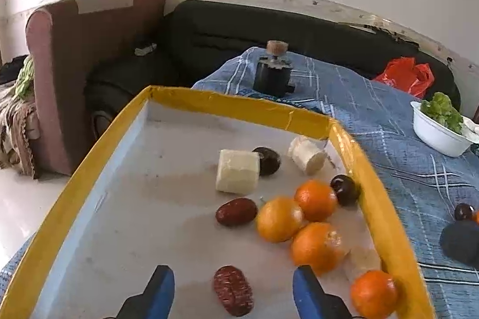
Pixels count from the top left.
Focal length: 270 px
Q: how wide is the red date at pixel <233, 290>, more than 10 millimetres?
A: Yes.
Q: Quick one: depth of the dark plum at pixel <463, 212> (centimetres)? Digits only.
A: 25.1
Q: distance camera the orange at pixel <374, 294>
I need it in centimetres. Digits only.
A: 14.7
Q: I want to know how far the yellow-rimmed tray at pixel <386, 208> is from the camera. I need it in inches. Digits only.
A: 7.8
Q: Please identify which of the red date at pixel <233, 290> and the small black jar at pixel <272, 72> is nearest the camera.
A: red date
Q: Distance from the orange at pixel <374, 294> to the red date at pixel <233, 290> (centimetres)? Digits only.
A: 8.8
